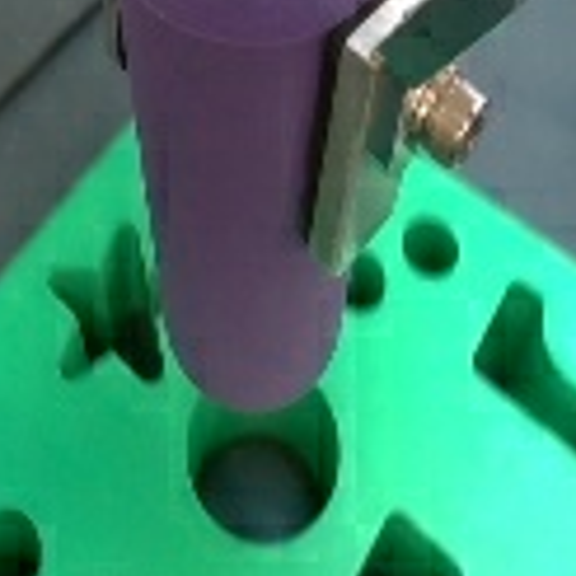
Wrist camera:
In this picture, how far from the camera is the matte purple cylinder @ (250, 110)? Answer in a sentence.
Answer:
It's roughly 5 in from the lens.
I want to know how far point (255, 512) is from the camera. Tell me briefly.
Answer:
Roughly 11 in from the viewpoint.
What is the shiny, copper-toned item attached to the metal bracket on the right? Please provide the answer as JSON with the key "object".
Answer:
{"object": "bolt"}
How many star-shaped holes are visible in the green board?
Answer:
One star-shaped hole.
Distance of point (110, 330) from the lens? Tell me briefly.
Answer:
Approximately 12 in.
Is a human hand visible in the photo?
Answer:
No, none is visible.
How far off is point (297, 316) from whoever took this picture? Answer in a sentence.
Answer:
That's 6 in.
